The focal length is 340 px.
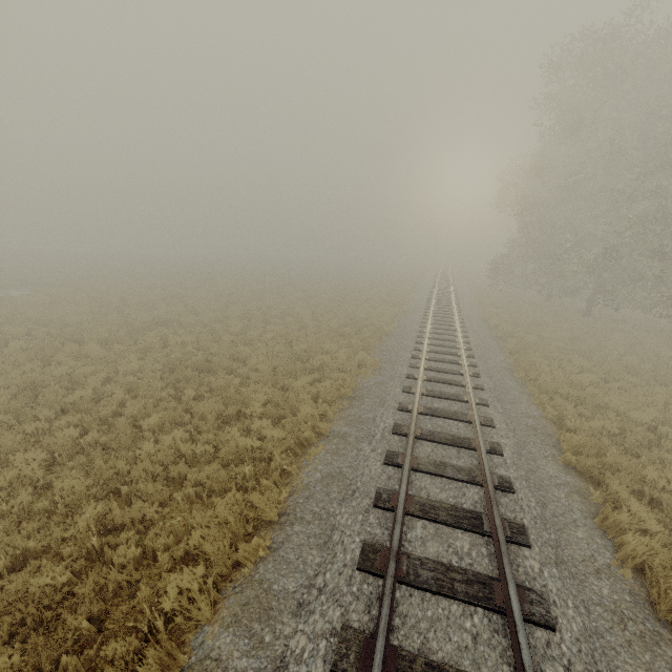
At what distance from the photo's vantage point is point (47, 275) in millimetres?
32062

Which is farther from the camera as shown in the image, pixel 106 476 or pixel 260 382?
pixel 260 382

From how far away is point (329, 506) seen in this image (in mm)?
6043

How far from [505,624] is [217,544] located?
4.20m

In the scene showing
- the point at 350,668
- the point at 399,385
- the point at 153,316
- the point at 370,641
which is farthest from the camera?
the point at 153,316

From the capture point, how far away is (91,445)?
798 cm

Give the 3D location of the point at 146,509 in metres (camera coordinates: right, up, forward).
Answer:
(-3.38, -3.10, 6.00)

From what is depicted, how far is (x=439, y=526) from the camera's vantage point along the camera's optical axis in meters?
5.55

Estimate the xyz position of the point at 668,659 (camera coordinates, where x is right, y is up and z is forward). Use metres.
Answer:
(4.00, -3.90, 4.04)

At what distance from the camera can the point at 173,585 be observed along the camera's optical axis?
4453 millimetres

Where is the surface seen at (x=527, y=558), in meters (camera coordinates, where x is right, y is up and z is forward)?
(2.89, -3.35, 5.07)

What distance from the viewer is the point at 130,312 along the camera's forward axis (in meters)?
19.7

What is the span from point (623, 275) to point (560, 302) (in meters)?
8.66

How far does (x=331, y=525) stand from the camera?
5.65m

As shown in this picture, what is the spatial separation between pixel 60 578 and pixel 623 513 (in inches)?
353

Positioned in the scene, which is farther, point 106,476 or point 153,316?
point 153,316

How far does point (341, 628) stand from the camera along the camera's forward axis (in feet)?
13.1

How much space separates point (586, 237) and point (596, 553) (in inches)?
1098

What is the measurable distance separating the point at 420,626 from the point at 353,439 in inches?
165

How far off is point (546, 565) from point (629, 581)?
4.24 ft

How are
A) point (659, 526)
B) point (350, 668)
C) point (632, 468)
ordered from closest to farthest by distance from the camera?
point (350, 668) → point (659, 526) → point (632, 468)

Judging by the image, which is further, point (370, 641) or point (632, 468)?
point (632, 468)
